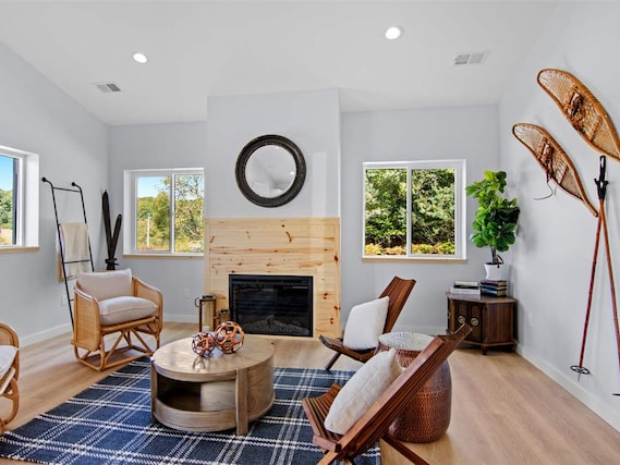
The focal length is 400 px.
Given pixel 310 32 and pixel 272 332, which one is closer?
pixel 310 32

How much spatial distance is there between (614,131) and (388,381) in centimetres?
202

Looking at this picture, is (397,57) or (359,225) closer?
(397,57)

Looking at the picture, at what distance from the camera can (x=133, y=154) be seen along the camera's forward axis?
5161 millimetres

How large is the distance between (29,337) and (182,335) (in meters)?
1.48

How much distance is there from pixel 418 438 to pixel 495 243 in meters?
2.24

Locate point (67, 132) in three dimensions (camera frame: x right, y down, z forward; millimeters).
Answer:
(-2780, -1146, 4464)

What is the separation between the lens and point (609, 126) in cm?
240

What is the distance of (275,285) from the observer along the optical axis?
431 cm

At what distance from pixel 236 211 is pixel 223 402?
94.8 inches

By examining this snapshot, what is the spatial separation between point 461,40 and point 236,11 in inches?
75.9

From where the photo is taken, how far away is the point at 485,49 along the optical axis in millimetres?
3580

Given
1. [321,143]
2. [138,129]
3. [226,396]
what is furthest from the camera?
[138,129]

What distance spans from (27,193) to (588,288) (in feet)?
16.6

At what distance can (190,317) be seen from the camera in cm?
499

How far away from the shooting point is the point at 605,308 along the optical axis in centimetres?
255

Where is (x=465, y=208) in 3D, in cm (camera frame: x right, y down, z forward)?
(175, -27, 454)

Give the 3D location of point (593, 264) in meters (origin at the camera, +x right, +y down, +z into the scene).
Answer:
(1.78, 0.20, 2.58)

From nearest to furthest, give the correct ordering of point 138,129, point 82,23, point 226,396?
point 226,396 → point 82,23 → point 138,129

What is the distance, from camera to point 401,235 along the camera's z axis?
4.72m

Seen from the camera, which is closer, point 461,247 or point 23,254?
point 23,254

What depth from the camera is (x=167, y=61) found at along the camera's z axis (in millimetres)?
3883

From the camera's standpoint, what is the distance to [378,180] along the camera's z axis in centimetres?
475
